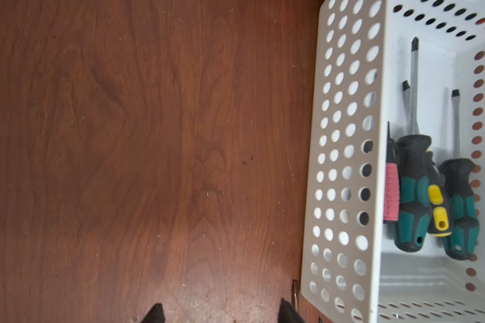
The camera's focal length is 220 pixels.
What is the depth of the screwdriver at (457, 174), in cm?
23.2
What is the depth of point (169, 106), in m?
0.185
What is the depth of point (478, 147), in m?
0.232
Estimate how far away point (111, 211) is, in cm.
17.2
